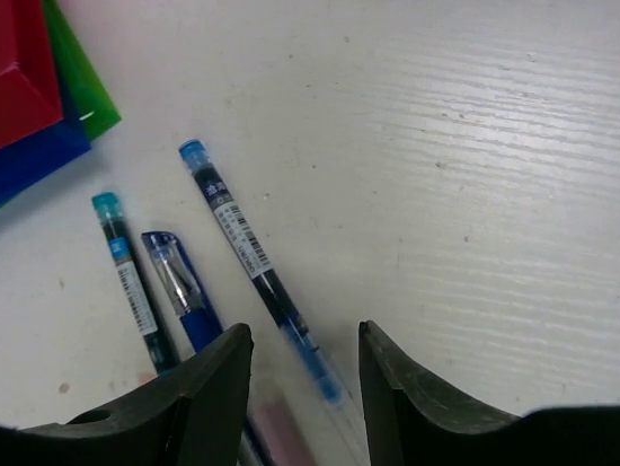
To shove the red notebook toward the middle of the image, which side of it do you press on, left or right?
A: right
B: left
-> B
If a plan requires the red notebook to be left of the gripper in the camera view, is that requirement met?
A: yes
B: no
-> A
